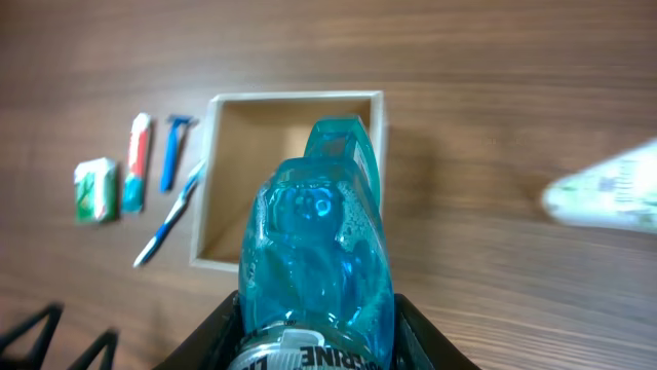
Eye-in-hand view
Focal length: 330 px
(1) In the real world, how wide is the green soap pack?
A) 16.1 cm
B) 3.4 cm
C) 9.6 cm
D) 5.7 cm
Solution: D
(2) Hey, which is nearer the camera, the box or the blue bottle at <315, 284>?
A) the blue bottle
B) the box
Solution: A
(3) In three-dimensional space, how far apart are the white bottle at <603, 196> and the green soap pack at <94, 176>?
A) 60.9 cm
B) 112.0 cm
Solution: A
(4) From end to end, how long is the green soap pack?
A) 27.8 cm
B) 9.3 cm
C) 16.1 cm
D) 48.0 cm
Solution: B
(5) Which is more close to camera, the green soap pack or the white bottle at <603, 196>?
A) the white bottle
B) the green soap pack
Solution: A
